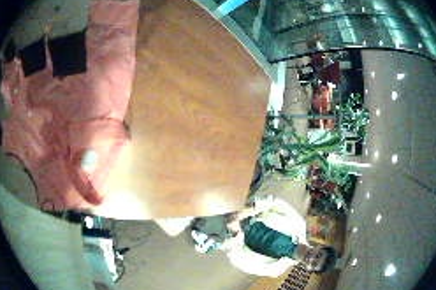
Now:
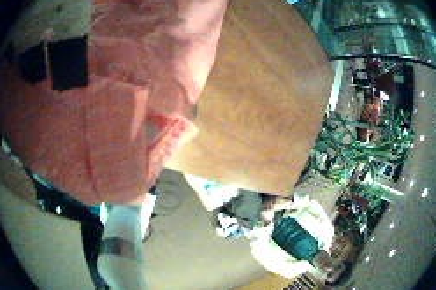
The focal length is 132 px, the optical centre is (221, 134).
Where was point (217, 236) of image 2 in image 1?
[197, 253]
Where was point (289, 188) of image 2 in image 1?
[240, 203]
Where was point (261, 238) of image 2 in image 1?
[234, 248]
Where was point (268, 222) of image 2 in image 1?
[236, 232]
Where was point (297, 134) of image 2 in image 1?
[235, 152]
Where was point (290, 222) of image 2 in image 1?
[259, 226]
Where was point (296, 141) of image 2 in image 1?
[235, 159]
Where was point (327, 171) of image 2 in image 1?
[284, 169]
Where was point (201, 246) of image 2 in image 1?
[185, 267]
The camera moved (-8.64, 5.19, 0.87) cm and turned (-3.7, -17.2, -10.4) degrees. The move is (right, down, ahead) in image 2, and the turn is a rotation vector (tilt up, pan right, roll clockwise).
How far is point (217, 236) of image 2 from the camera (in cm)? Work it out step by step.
Match in image 1: (197, 253)
Lens distortion: too large to triangulate
Depth ≈ 137.4 cm
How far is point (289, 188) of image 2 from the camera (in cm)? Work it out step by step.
Match in image 1: (240, 203)
Lens distortion: too large to triangulate
Depth ≈ 46.3 cm
